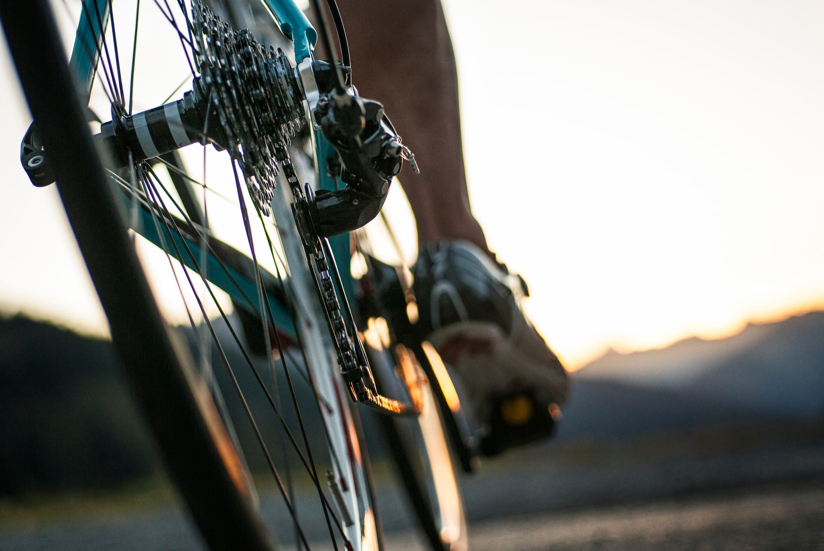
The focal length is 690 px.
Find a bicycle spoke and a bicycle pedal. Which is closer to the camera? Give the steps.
Bicycle spoke: pixel (247, 359), depth ≈ 43.6 cm
Bicycle pedal: pixel (519, 420), depth ≈ 66.3 cm
Comparison: 43.6 < 66.3
Answer: bicycle spoke
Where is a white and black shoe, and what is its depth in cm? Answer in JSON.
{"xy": [489, 343], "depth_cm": 59.2}
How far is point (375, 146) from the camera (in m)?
0.38
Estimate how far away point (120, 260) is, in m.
0.29
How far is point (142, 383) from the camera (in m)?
0.28
